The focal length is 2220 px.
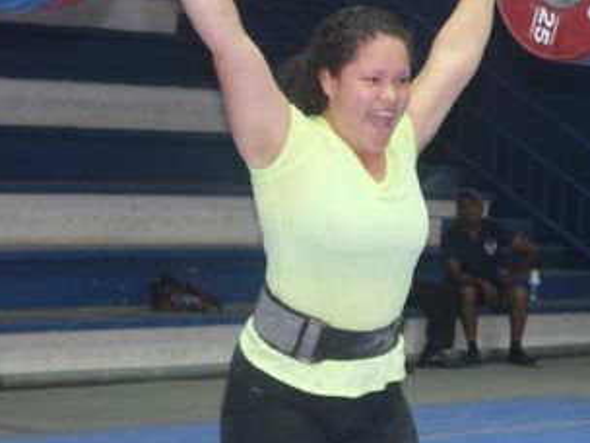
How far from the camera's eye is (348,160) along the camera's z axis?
12.6 feet

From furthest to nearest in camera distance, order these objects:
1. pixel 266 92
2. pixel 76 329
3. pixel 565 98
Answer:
pixel 565 98 > pixel 76 329 > pixel 266 92

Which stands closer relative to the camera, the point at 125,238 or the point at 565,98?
the point at 125,238

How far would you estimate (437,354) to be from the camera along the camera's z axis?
13.1m

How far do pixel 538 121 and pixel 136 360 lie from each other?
496 cm

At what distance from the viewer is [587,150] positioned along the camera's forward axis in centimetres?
1578

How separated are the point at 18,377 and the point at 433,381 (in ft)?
7.64

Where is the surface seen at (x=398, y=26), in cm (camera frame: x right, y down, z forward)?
(19, -35, 399)

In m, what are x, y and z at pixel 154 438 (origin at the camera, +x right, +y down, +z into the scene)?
(-0.61, 0.94, 9.75)

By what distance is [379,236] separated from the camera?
3803 mm

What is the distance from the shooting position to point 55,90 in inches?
557

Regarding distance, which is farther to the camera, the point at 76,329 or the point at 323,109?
the point at 76,329

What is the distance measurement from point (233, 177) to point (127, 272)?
1.89 metres

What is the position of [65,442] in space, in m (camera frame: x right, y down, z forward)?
(-0.98, 0.94, 9.58)

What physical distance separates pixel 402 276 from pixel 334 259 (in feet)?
0.51

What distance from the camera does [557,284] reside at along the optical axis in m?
14.7

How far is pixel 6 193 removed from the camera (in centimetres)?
1264

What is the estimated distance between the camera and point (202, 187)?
13.8 m

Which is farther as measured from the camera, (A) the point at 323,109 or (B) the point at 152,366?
(B) the point at 152,366

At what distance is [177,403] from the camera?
11.1 m

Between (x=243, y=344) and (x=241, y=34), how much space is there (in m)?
0.54

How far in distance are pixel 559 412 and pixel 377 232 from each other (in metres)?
7.39

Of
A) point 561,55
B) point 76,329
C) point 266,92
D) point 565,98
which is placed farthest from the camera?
point 565,98
